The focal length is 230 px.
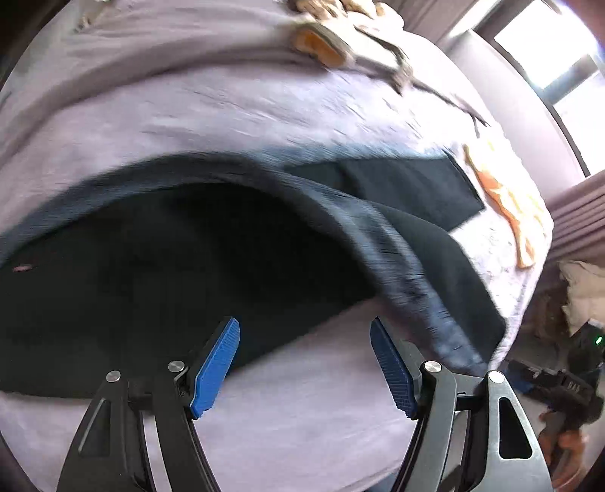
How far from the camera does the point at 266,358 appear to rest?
0.17 metres

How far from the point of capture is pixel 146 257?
0.15m

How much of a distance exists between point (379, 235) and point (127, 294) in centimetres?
20.2

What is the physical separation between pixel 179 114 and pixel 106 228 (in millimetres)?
155

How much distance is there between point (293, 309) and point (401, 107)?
0.42m

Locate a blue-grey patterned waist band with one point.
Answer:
(397,242)

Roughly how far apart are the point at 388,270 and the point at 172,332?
16.7cm

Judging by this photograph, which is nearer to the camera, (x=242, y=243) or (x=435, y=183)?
(x=242, y=243)

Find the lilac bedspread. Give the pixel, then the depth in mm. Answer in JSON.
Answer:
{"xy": [226, 106], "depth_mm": 228}

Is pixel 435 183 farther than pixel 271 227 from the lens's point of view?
Yes

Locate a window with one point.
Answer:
(556,56)

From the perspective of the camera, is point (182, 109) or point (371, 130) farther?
point (371, 130)

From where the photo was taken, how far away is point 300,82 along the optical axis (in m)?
0.28

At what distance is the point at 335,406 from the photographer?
0.555ft

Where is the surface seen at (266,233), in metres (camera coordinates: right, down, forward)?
(-0.031, -0.019, 0.192)

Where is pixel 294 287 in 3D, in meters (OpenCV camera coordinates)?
(-0.007, 0.025, 0.188)

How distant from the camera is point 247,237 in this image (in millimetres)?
186

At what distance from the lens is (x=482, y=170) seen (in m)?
0.38

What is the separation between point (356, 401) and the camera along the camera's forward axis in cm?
17.5

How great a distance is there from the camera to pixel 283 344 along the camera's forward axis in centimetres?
17.2
